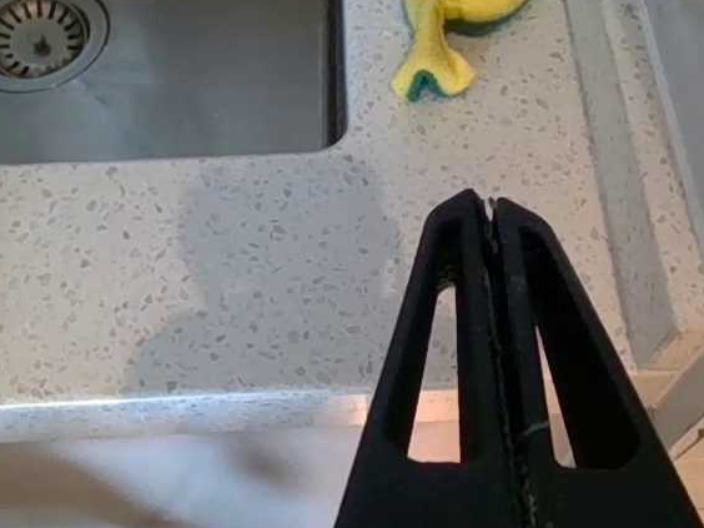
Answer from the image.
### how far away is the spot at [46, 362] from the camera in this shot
about 11.7 inches

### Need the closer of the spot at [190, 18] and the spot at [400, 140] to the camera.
the spot at [400, 140]

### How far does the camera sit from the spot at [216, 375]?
about 11.5 inches

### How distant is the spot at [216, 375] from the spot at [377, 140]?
about 4.5 inches

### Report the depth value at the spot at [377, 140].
about 13.0 inches

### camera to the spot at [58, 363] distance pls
about 11.7 inches

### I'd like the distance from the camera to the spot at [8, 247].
about 12.5 inches

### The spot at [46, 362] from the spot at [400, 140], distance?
about 6.3 inches

